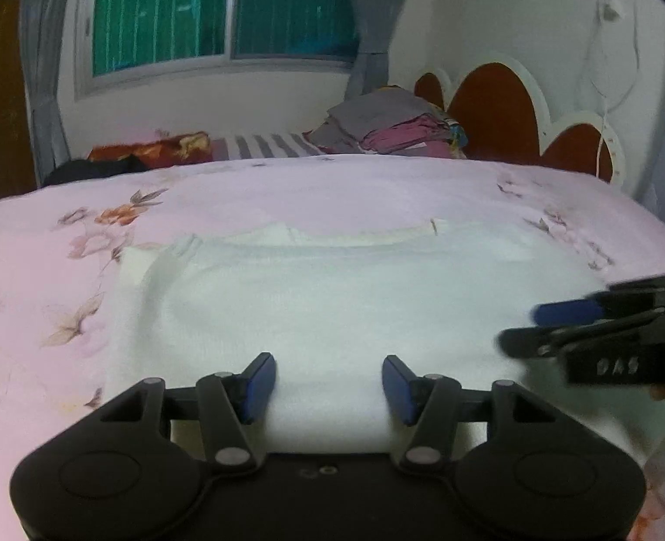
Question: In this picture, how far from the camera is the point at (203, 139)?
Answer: 1.105 m

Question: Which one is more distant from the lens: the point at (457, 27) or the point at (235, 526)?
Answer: the point at (457, 27)

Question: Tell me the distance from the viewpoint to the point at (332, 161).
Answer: 0.453 m

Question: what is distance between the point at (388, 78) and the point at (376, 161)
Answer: 1.604 m

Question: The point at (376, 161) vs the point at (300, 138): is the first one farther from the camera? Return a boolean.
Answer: false

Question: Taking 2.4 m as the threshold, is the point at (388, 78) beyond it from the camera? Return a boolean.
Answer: false

